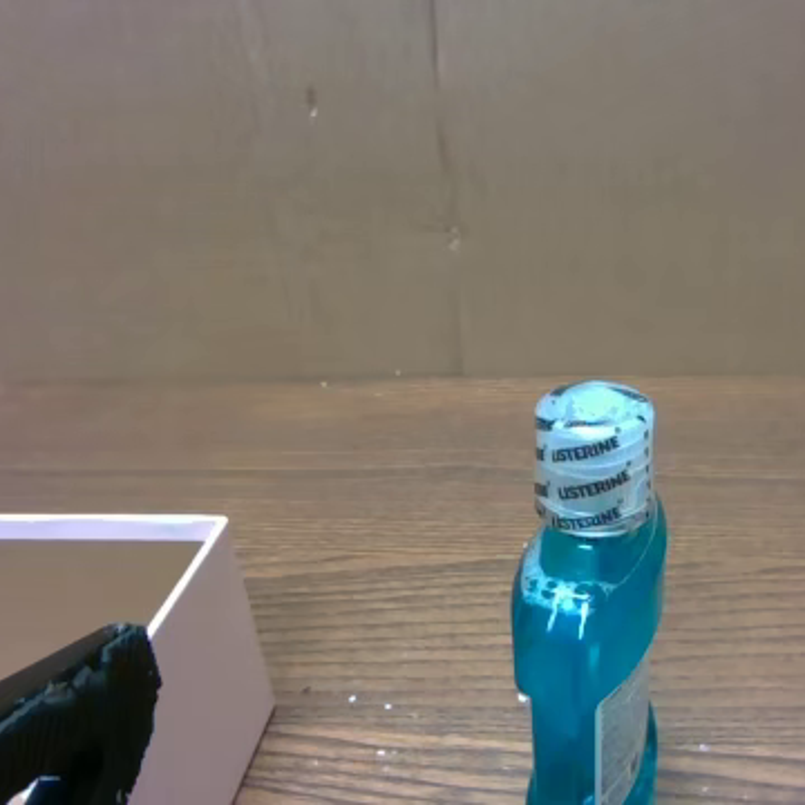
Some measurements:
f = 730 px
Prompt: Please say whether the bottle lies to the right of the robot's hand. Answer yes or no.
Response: Yes.

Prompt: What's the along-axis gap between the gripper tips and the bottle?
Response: 8.0 centimetres.

